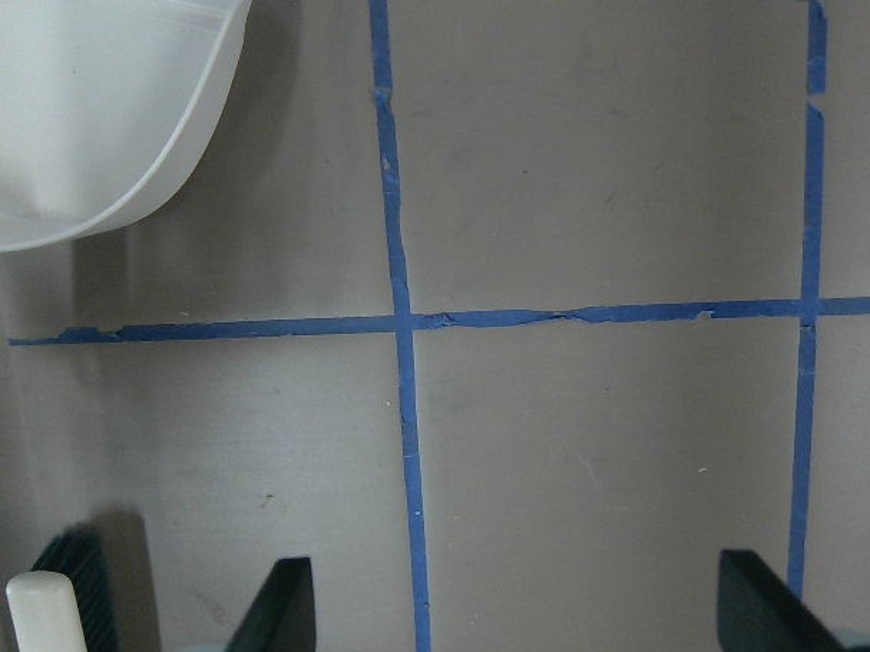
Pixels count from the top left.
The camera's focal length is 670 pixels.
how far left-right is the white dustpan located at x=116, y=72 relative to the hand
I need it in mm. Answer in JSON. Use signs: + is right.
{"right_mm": -211}
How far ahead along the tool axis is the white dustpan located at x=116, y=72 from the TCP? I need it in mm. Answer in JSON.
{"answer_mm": 242}
